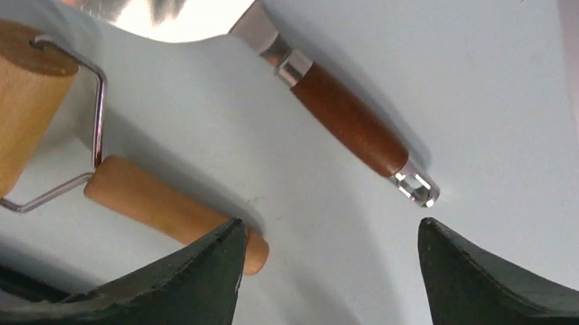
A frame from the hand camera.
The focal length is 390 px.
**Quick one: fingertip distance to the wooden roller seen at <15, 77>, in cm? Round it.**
It's 16 centimetres.

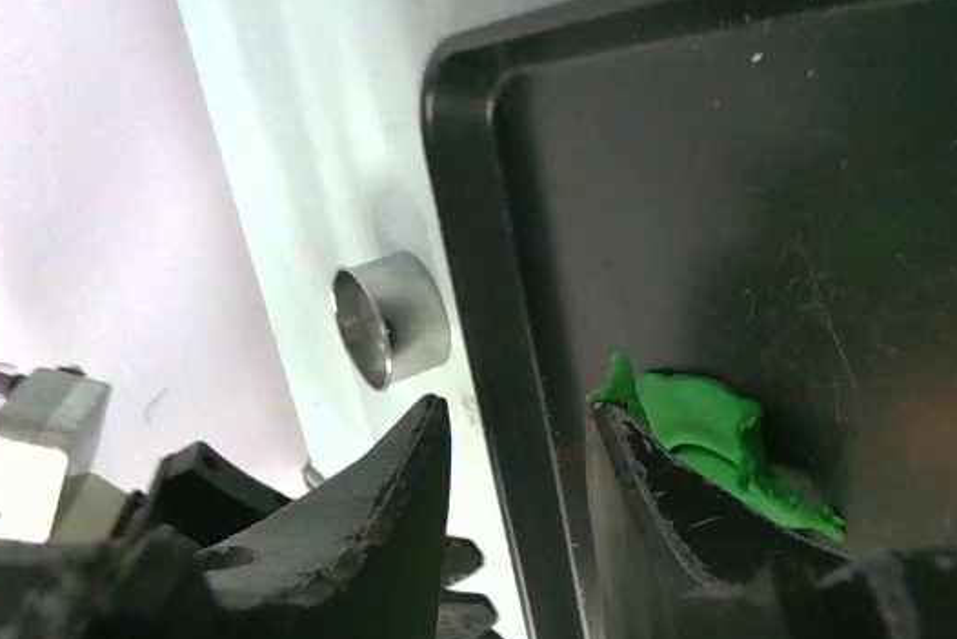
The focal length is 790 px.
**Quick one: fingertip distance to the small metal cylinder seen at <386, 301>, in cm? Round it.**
It's 25 centimetres.

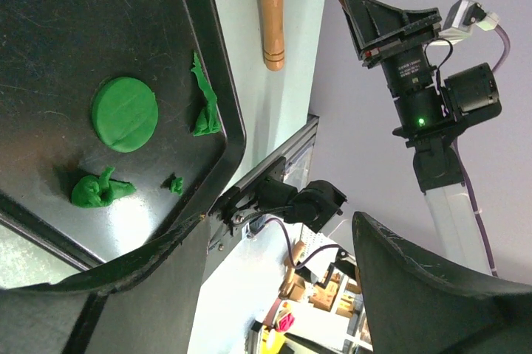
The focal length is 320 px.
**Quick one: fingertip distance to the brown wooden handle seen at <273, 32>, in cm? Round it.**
It's 34 centimetres.

